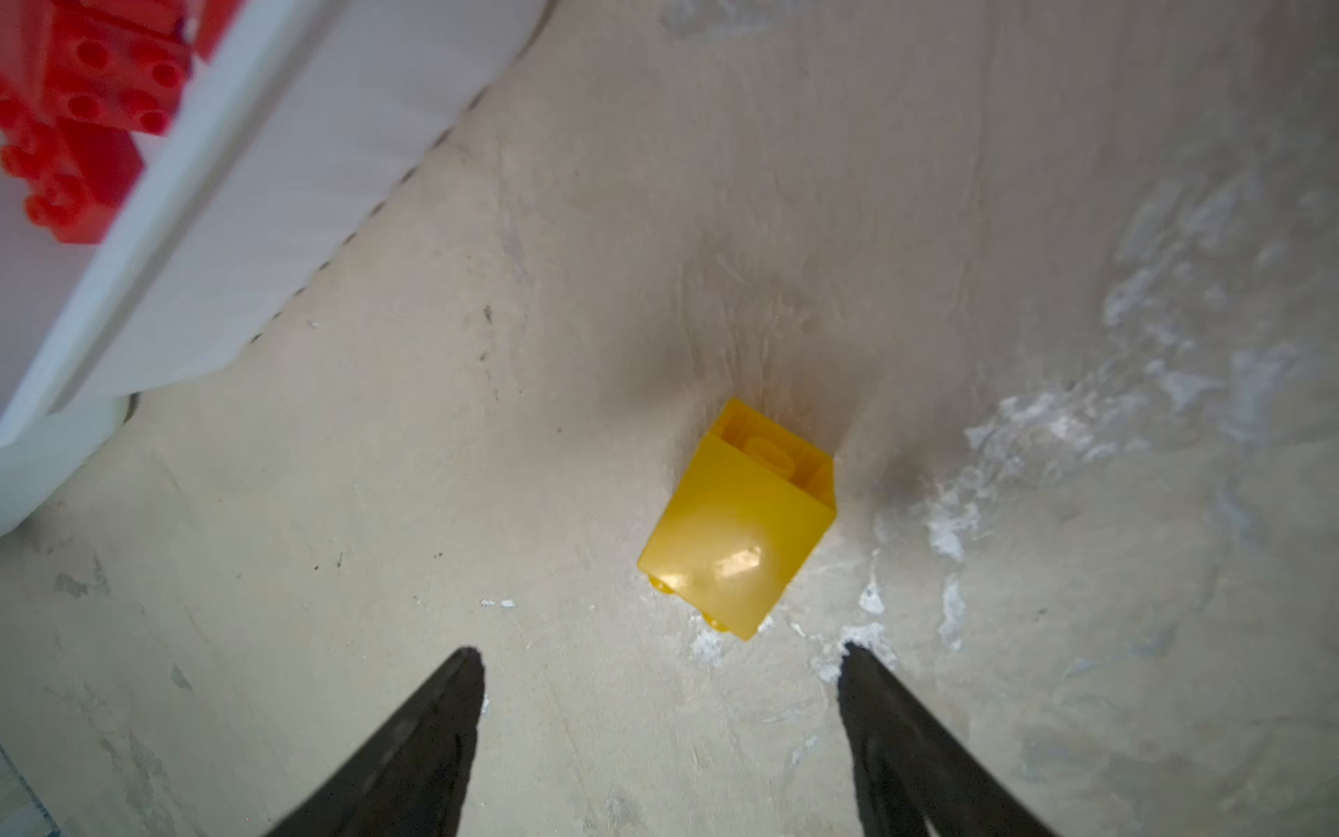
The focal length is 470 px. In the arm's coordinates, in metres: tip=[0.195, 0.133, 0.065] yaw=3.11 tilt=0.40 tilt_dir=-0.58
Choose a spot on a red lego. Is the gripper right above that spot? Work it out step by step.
Red lego: pixel (118, 91)
Spot straight below the gripper: (688, 606)
Error right in the image ≈ -0.184 m
Error up in the image ≈ 0.123 m
Image right, in the arm's axes = (cos(yaw), sin(yaw)) = (cos(3.11), sin(3.11)) = (-1.000, 0.032)
Image up, in the arm's axes = (-sin(yaw), cos(yaw)) = (-0.032, -1.000)
Move = error right · image right + error up · image up = -0.184 · (-1.000, 0.032) + 0.123 · (-0.032, -1.000) = (0.180, -0.129) m
New position = tip + move = (0.195, 0.133) + (0.180, -0.129) = (0.375, 0.004) m
Distance to move = √(0.180² + (-0.129)²) = 0.221 m
Lined up (within 0.02 m)? 0.221 ≥ 0.02, so no
